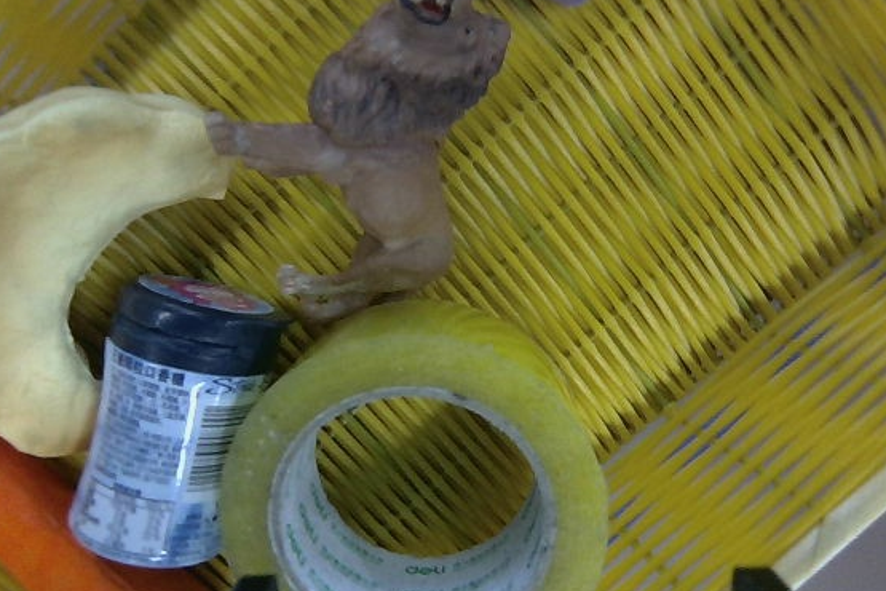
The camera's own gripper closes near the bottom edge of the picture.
The lateral offset of the tape at [412, 495] from the gripper fingertips is 24 mm to the left.
The tape at [412, 495] sits 264 mm from the camera.
